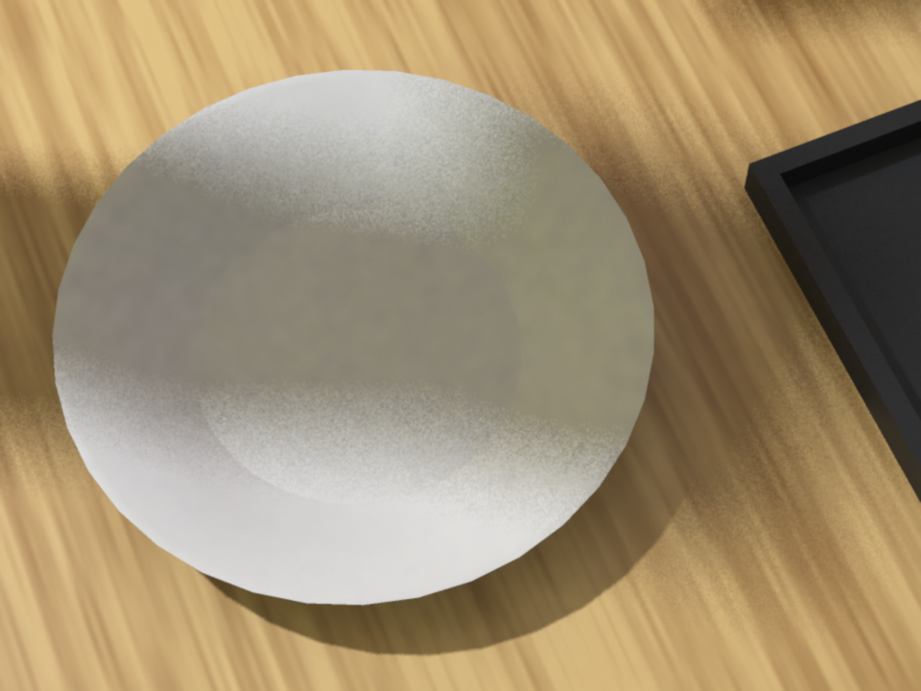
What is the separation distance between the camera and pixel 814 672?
0.58 m

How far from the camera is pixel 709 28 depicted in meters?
0.67

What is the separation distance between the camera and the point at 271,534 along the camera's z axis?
582mm

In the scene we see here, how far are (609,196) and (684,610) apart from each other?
4.67 inches

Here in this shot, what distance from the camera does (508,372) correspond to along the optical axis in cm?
61.2

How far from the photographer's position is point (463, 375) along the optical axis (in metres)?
0.61

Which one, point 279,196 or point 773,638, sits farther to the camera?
point 279,196

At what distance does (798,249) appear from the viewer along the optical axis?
61.8 cm

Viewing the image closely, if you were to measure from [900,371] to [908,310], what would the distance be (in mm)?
20

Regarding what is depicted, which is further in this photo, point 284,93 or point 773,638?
point 284,93

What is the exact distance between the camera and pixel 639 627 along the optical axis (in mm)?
582

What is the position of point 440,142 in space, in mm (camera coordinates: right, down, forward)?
(-6, -59, 633)

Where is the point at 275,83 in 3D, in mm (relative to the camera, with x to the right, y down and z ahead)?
(-53, -76, 634)

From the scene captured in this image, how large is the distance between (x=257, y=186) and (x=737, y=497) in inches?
6.46

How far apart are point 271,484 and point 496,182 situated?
110 mm

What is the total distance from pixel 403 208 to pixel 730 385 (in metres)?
0.11

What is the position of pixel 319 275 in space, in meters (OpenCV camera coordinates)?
(-0.040, -0.020, 0.626)

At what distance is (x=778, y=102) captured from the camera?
0.66 meters

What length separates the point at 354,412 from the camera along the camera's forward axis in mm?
607

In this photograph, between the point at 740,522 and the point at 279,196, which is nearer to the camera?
the point at 740,522

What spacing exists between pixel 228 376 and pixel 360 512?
56mm
